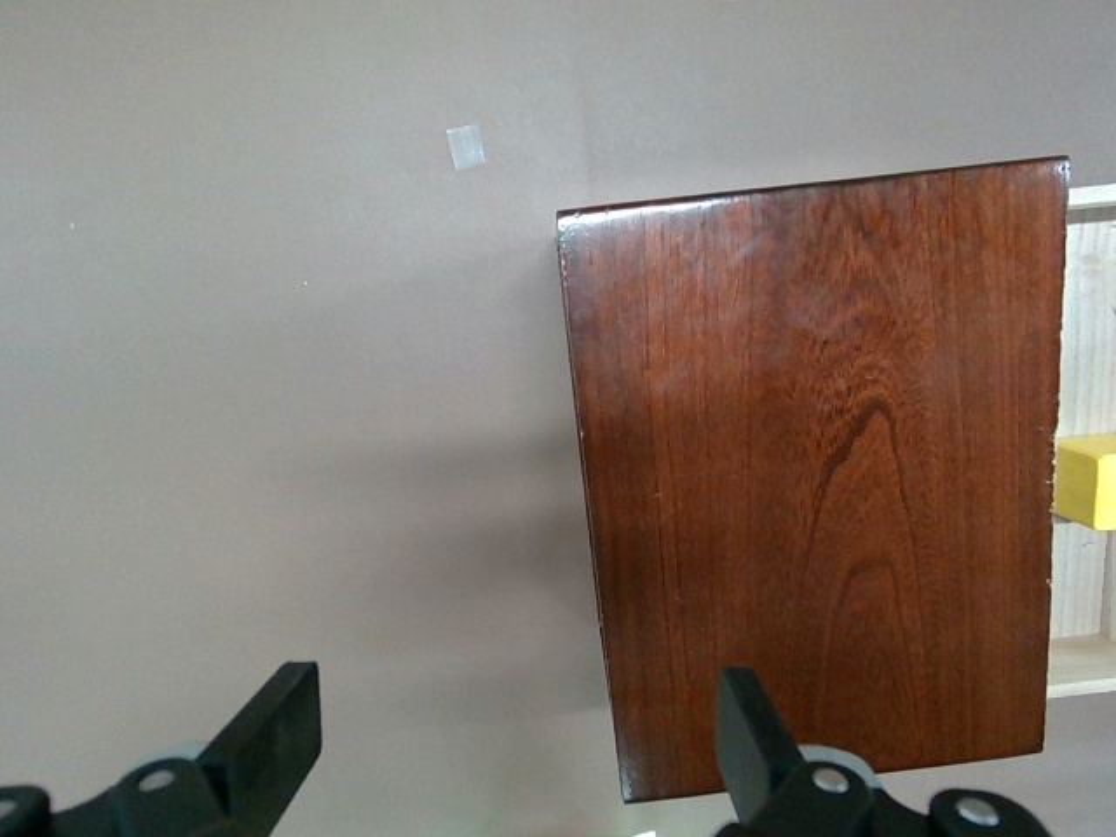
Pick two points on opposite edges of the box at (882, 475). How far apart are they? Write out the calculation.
Physical span ≈ 25.4 cm
Edge pixels: (586, 507), (1052, 457)
Apparent span = √((1052 − 586)² + (507 − 457)²) = 469 px
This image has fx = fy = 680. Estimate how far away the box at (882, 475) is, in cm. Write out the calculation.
Distance = focal length × physical span / apparent span = 680 × 25.4 / 469 = 36.8 cm
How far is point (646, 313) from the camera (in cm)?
34.2
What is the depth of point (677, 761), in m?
0.400
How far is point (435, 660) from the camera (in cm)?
60.9
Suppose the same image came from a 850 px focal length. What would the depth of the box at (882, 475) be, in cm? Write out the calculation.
Distance = focal length × physical span / apparent span = 850 × 25.4 / 469 = 46.0 cm
